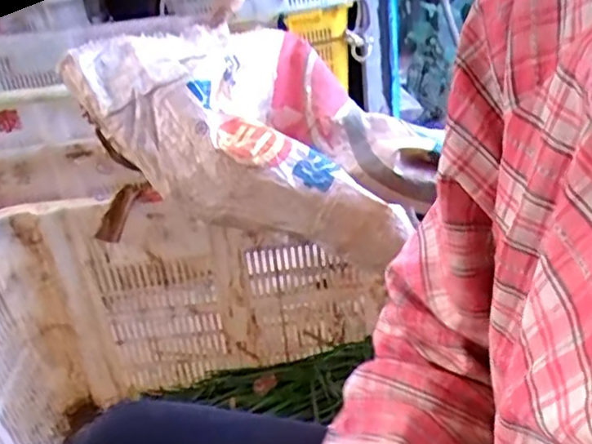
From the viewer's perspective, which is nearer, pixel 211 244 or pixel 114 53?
pixel 114 53

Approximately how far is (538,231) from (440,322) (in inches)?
4.40

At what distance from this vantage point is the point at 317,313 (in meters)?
0.98

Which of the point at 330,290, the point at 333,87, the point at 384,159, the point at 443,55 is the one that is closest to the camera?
the point at 384,159

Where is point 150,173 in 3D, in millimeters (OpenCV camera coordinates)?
(-175, -59, 762)

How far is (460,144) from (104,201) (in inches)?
26.41

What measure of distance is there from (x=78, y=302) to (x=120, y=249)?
0.342 feet

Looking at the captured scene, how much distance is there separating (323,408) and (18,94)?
68.8cm

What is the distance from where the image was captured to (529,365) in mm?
227

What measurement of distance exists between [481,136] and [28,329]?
0.81 m

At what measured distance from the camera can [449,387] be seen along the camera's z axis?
1.154 ft

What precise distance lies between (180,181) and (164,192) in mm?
33

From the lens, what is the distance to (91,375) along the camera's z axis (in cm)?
97.1

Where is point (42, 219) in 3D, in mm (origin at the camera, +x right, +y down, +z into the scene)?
(-338, -3, 845)

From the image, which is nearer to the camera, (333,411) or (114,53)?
(114,53)

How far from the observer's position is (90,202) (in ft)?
2.85

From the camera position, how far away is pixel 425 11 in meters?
2.12

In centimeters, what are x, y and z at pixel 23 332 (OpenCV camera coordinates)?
(-39.2, 15.9, 91.0)

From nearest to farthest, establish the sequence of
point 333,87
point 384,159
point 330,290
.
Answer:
point 384,159 < point 333,87 < point 330,290

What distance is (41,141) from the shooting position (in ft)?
3.60

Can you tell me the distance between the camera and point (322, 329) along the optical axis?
988mm

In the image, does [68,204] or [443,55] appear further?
[443,55]

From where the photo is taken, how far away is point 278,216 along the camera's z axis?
720 mm
